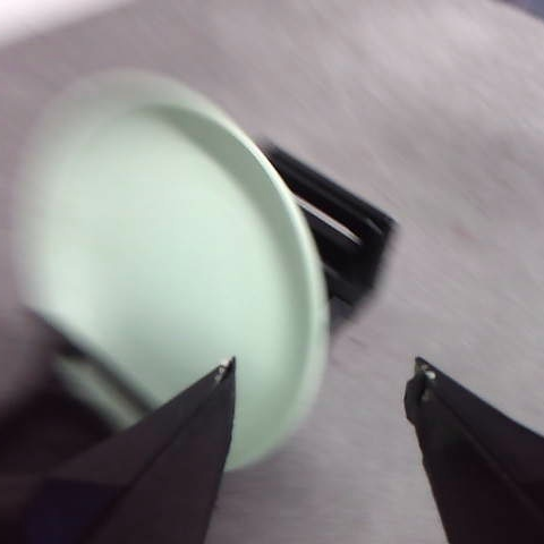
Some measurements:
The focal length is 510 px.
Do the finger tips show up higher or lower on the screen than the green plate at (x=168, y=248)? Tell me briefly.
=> The finger tips are lower in the picture.
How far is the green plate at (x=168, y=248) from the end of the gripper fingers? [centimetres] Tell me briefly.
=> The green plate at (x=168, y=248) sits 19.2 cm from the gripper's fingertips.
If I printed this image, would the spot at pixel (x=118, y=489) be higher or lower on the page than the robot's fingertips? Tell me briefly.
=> The spot at pixel (x=118, y=489) is lower in the image.
